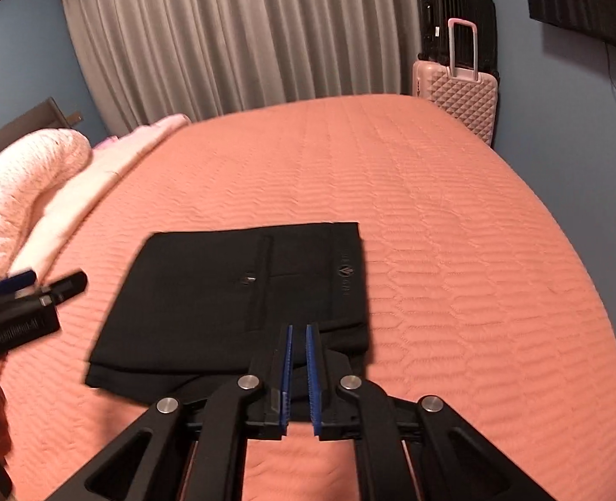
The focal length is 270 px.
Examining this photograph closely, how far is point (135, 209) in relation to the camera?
538 millimetres

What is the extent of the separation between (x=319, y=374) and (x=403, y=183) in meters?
0.437

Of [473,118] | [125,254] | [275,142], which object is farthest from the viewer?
[473,118]

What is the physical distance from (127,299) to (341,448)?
1.083 ft

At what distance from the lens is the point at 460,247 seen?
0.326 metres

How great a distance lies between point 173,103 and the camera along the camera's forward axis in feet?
4.521

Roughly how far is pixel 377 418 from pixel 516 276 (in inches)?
13.36

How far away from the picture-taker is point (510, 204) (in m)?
0.382

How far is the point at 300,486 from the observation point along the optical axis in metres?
0.155

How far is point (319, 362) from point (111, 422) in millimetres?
293

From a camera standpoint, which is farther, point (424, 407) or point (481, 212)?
point (481, 212)

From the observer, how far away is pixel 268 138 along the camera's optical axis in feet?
2.338

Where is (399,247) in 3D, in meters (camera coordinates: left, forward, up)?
(-0.123, 0.340, 0.005)

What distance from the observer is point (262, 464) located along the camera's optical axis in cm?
17.2

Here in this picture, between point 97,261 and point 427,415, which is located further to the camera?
point 97,261

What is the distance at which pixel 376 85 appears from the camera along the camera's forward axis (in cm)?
130.4

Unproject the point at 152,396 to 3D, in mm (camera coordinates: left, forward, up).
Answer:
(165, 214, -154)

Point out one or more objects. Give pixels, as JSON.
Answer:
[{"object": "pants", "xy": [234, 300]}]
